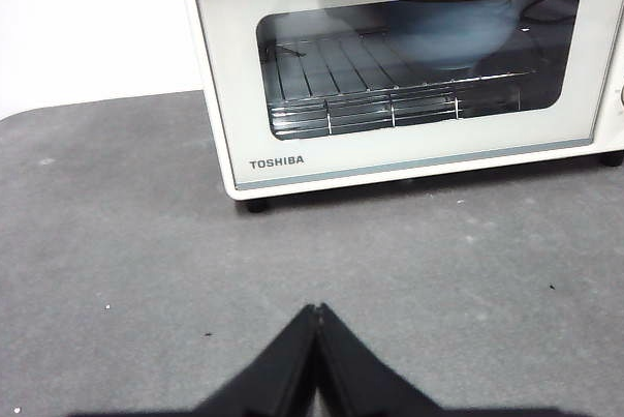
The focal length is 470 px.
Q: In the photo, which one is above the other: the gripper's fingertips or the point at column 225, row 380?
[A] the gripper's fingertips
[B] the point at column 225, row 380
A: [A] the gripper's fingertips
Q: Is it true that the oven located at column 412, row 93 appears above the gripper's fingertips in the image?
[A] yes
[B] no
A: [A] yes
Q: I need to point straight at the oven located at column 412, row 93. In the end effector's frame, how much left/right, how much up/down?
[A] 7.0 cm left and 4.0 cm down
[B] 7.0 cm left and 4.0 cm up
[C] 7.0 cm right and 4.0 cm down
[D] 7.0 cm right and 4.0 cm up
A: [D] 7.0 cm right and 4.0 cm up
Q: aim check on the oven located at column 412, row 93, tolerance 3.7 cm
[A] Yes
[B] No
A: [B] No
